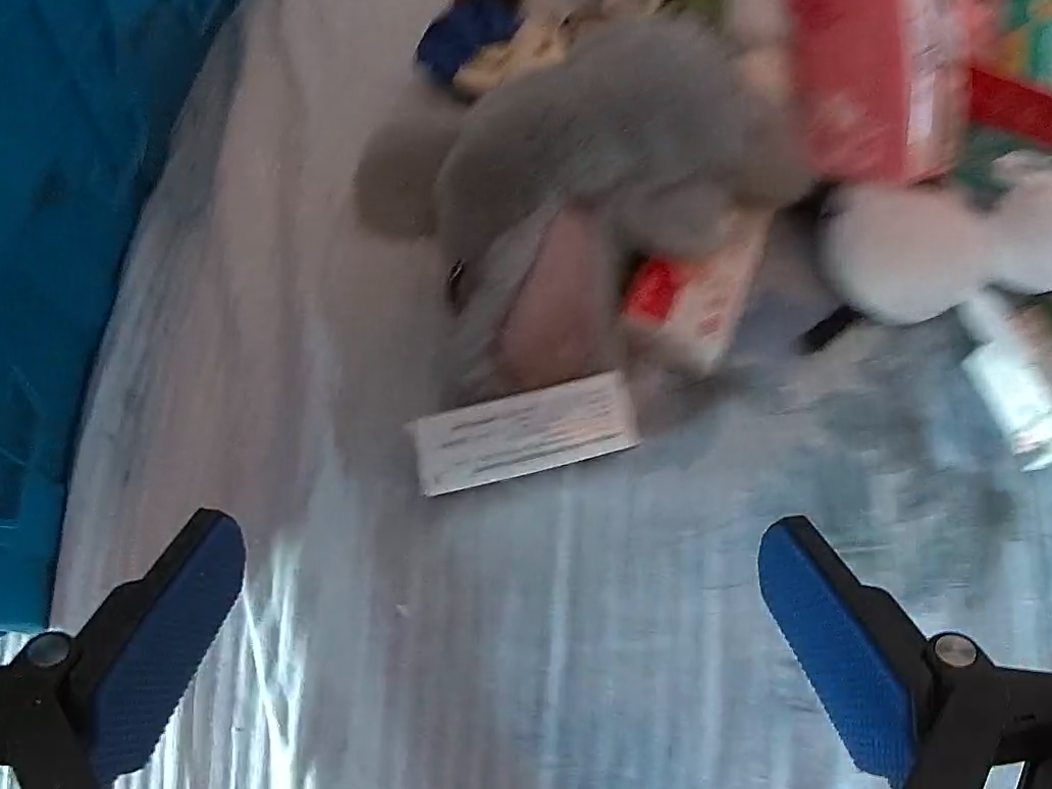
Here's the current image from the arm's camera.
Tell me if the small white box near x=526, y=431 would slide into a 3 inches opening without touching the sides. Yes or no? Yes.
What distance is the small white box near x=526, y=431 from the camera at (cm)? 21.3 centimetres.
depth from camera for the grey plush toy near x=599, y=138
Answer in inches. 7.7 inches.
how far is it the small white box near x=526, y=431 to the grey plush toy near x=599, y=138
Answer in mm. 101 millimetres.
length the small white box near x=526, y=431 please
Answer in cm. 7.8 centimetres.
